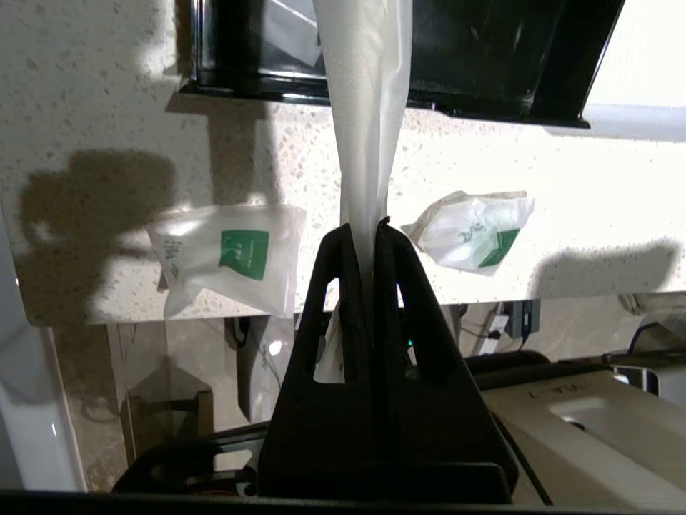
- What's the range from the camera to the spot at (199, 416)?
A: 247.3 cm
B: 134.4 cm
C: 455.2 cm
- B
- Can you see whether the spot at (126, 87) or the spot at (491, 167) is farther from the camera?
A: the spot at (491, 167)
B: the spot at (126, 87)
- A
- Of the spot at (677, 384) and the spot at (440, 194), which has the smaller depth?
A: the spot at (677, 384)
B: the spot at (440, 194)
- B
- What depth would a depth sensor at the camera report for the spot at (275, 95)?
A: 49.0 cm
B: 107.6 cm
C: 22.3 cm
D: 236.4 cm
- C
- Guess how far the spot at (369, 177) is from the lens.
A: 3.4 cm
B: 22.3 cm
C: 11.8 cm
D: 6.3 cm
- C
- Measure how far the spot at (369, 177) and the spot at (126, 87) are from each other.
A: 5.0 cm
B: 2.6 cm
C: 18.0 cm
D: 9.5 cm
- C
